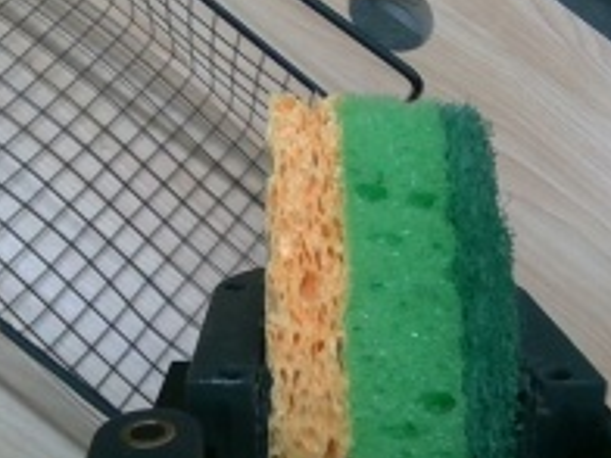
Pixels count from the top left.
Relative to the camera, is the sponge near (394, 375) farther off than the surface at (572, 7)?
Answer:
No
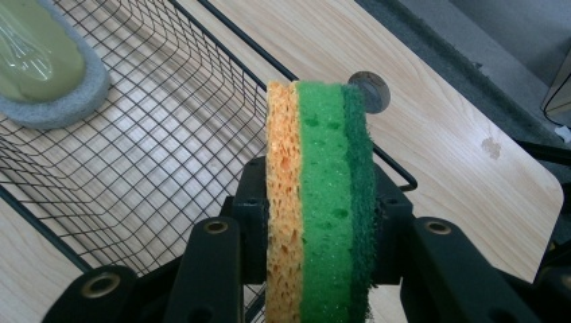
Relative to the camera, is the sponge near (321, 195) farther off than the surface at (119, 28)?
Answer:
No
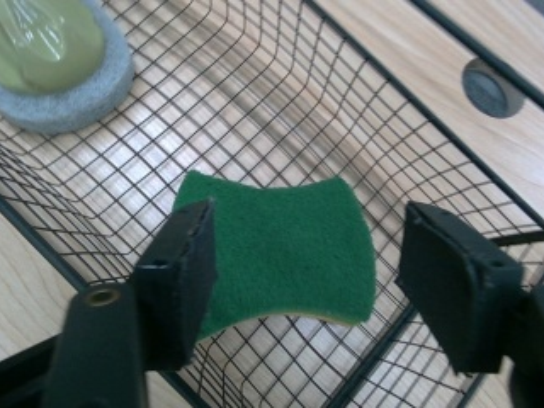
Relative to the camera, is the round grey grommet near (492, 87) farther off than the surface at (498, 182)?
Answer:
Yes
